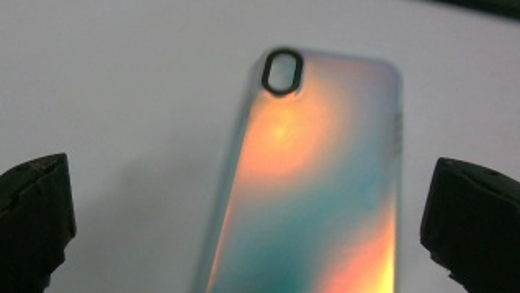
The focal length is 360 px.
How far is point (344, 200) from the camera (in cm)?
16.3
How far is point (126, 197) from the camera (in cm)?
16.9
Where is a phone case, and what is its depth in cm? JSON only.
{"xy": [296, 288], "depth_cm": 14.7}
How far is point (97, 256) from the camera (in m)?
0.16
